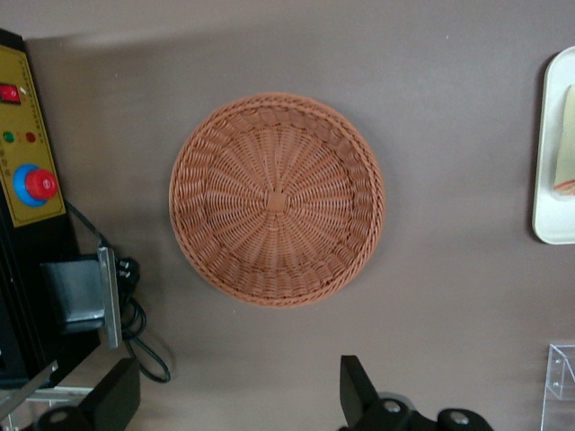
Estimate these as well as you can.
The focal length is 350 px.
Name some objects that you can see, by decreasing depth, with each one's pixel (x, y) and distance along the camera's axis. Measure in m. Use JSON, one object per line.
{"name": "round wicker basket", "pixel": [276, 199], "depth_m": 0.501}
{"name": "white tray", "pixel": [553, 219], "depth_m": 0.497}
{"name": "black yellow control box", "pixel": [36, 228], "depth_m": 0.472}

